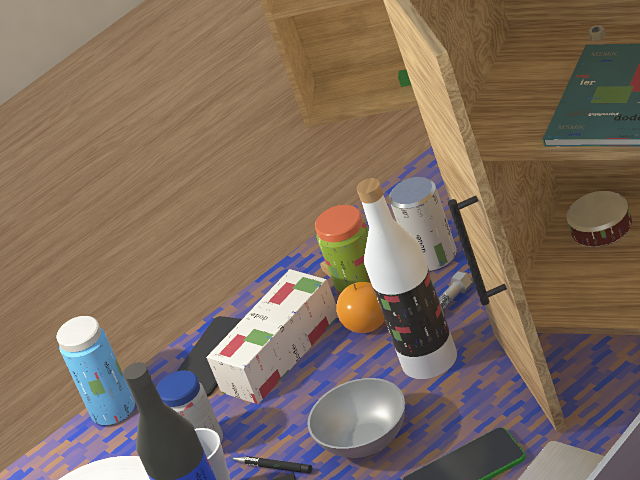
What's the depth to the bolt at <455, 288> (cm)? Number only.
Answer:
367
Distance from camera to the marker at <274, 464>: does it exceed 500 centimetres?
Answer:
No.
How much distance lies between the bottle at <405, 290> and the marker at <274, 464>, point to point (cm)? Number only.
Answer:
28
From the camera's point of view, which is nearer: the bottle at <405, 290> or pixel <30, 438>?
Answer:
bottle at <405, 290>
From where the camera stands, is the jar at <95, 370> or pixel <74, 409> closer?
Answer:
jar at <95, 370>
Could you figure out which of pixel <497, 426> and pixel <62, 177> is farther away?
Answer:
pixel <62, 177>
Find the depth of pixel <579, 464>. I need it in cm. Number only.
Answer:
334
how far is it the bolt at <455, 288> to the jar at <95, 370>
I need it in cm. Number only.
Answer:
50
